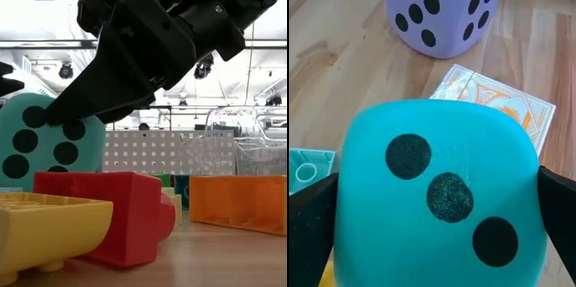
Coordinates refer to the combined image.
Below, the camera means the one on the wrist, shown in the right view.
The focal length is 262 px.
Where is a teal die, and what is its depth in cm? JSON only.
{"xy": [437, 211], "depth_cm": 9.2}
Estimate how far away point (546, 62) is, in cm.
19.0
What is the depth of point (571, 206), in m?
0.08
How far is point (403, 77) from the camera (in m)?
0.18
